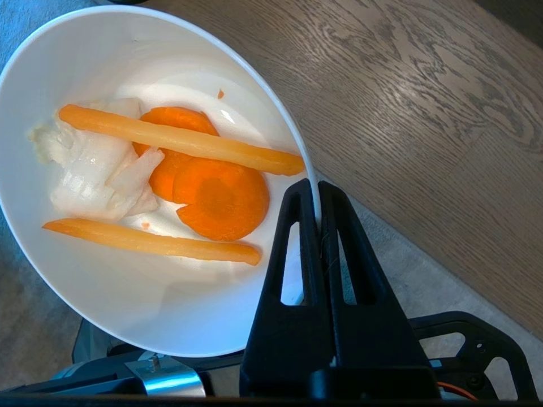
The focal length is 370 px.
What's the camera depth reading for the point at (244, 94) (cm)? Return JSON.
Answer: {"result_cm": 13.8}
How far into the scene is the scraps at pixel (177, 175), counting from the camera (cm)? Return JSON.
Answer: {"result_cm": 14.9}
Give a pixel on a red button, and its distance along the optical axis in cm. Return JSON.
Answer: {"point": null, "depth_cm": null}
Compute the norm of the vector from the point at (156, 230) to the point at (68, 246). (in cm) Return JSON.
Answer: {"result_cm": 3.5}
